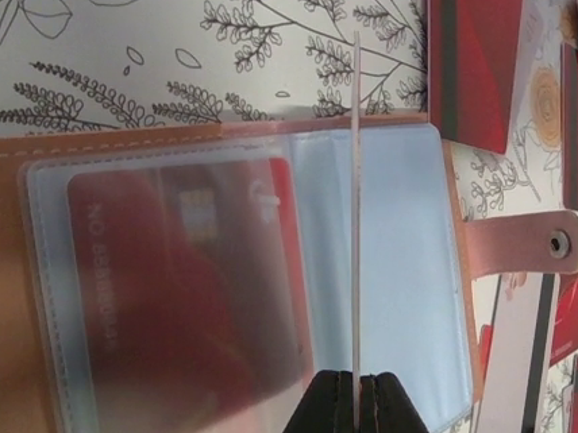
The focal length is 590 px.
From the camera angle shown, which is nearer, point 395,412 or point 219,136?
point 395,412

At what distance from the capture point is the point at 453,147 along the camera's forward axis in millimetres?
209

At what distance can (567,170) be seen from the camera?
27.8 centimetres

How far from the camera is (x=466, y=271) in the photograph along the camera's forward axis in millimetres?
204

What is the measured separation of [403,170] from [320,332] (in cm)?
5.6

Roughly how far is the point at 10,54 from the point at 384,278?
0.104 metres

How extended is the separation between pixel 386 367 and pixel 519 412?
0.108 metres

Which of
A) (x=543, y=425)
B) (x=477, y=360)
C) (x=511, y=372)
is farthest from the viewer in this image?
(x=543, y=425)

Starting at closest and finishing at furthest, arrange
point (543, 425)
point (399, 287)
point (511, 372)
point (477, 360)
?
point (399, 287)
point (477, 360)
point (511, 372)
point (543, 425)

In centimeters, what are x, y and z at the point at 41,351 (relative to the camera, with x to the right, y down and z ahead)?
(-4.2, 2.3, 10.5)

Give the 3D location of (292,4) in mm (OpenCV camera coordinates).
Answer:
(1, -58, 159)

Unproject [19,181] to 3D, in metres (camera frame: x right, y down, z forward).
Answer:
(-0.045, -0.006, 0.103)

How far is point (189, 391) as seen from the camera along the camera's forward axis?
0.123 meters

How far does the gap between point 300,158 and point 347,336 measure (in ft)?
0.158

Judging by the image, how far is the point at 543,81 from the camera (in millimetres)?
266

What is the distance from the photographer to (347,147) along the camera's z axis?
15.5 centimetres

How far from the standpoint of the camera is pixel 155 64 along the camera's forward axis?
5.17 inches

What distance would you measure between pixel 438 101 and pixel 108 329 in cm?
13.5

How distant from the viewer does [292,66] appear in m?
0.158

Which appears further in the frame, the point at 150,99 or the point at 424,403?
the point at 424,403

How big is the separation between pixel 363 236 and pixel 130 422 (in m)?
0.075

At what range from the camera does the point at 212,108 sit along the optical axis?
0.463 feet

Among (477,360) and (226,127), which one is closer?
(226,127)
